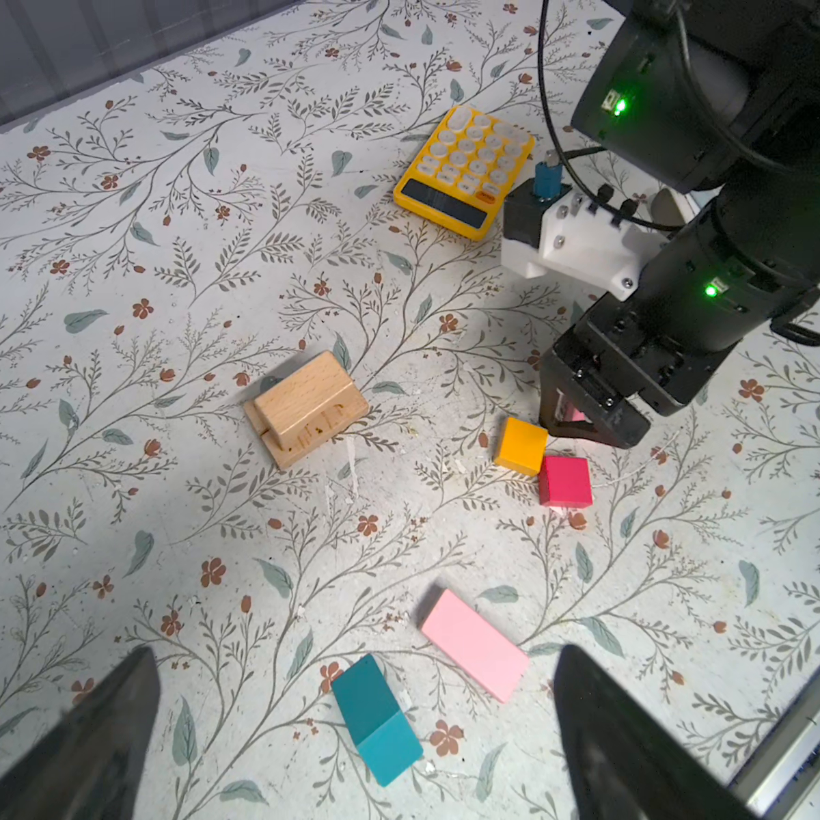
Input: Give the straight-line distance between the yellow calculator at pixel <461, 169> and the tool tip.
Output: 0.413 meters
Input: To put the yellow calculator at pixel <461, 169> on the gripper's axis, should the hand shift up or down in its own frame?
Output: up
